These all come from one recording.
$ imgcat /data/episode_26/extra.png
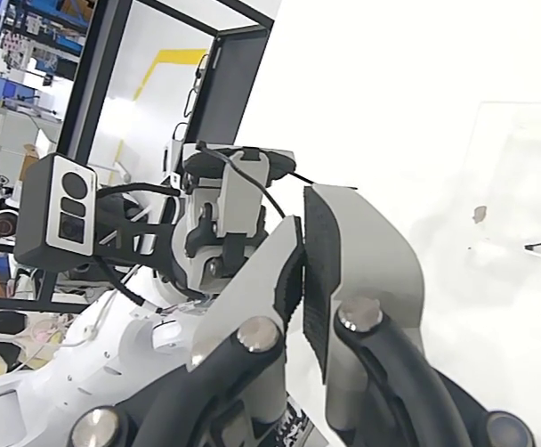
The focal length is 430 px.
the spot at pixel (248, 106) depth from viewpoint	641mm
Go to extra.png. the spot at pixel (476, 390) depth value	287mm
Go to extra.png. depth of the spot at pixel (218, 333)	91mm
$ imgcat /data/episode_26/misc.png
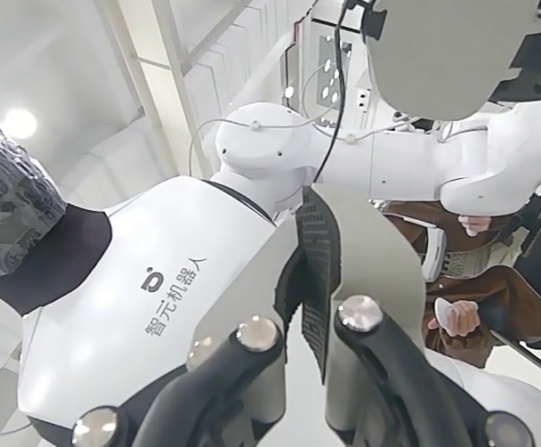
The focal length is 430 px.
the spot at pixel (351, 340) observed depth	77mm
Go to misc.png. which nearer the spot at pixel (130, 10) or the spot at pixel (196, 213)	the spot at pixel (196, 213)
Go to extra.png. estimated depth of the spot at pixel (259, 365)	82mm
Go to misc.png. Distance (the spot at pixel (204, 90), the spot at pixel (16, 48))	1313mm
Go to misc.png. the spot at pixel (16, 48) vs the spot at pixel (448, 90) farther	the spot at pixel (16, 48)
